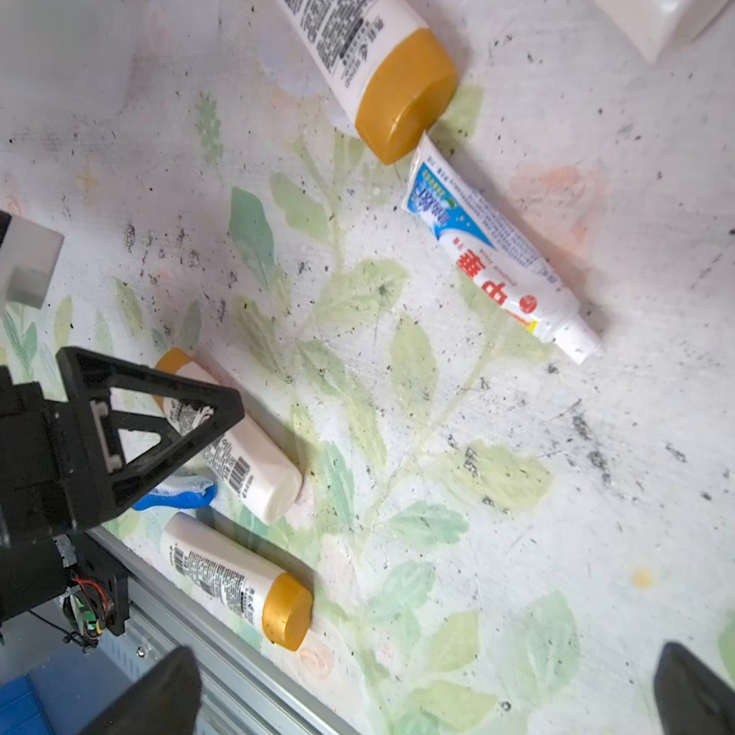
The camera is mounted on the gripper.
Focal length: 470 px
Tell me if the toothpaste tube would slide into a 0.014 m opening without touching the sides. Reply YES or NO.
NO
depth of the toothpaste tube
About 0.176 m from the camera.
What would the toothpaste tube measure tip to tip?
I make the toothpaste tube about 0.098 m.
